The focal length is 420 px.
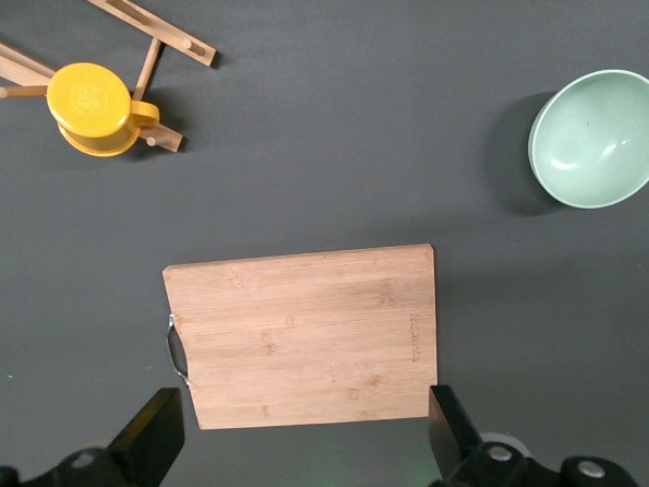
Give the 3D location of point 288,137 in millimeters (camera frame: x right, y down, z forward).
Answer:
(-41, -121, 485)

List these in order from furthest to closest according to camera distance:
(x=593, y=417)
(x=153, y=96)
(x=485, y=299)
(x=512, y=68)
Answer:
(x=593, y=417), (x=485, y=299), (x=153, y=96), (x=512, y=68)

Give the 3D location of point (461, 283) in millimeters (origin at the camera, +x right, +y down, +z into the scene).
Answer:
(171, 50, 520)

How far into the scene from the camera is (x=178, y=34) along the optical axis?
439 millimetres

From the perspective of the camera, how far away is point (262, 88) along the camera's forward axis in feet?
1.55

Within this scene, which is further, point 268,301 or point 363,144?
point 268,301

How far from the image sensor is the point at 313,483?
2.018 ft

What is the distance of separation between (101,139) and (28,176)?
0.617 feet

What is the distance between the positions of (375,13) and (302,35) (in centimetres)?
8.0

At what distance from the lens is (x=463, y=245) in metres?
0.51

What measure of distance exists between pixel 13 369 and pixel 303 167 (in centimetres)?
49.6

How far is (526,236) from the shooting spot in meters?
0.50

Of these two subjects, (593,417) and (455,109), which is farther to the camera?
(593,417)

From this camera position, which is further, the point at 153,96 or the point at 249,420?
the point at 249,420

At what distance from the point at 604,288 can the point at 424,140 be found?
29.3 centimetres

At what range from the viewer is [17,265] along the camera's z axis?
1.794ft

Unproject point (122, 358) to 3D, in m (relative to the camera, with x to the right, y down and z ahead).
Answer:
(-0.275, 0.157, 0.576)

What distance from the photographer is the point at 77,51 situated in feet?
1.55

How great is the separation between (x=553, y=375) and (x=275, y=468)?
41.3cm

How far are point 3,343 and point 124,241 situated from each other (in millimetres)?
239

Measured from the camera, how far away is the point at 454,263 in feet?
1.68

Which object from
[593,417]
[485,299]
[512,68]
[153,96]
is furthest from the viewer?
[593,417]

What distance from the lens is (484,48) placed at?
0.45 metres
